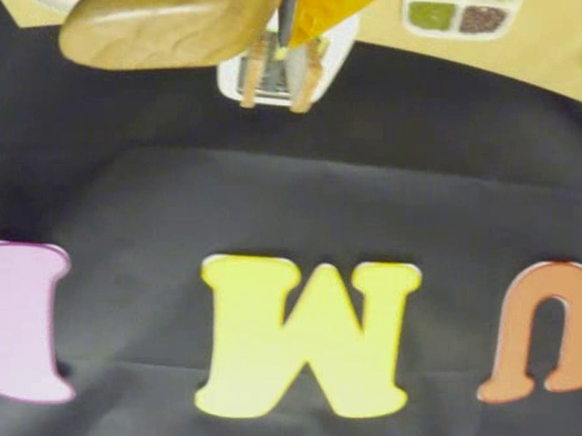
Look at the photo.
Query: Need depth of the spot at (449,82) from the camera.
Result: 0.717 meters
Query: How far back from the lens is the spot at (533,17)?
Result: 0.473 meters
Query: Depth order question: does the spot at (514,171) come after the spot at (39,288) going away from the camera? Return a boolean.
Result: True
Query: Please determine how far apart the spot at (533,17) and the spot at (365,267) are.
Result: 0.522 meters
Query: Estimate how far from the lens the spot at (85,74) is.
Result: 0.632 meters
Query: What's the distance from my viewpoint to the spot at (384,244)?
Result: 0.683 meters
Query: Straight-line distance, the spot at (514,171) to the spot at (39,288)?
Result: 0.862 meters
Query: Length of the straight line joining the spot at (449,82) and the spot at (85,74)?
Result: 0.665 meters
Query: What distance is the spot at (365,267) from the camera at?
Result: 0.678 meters
